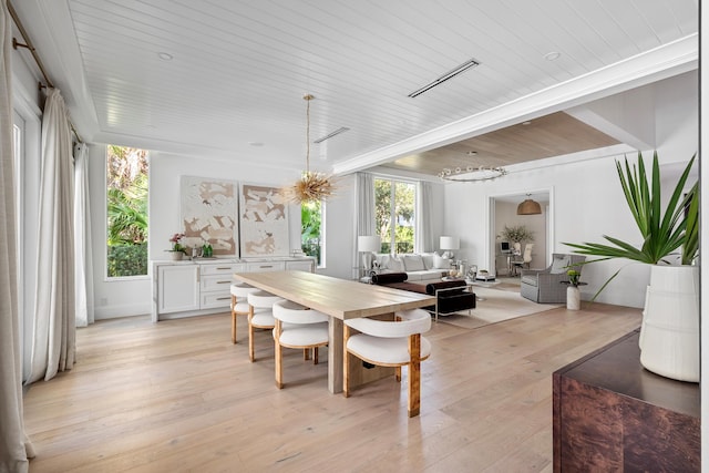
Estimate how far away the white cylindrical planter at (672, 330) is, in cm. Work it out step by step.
Endpoints: (670, 265), (670, 379)
Actual span ≈ 38.0 cm
Apparent span = 379 - 265 = 114 px
Focal length ≈ 350 px
Depth = focal length · actual span / apparent span = 350 · 38.0 / 114 = 116.7 cm
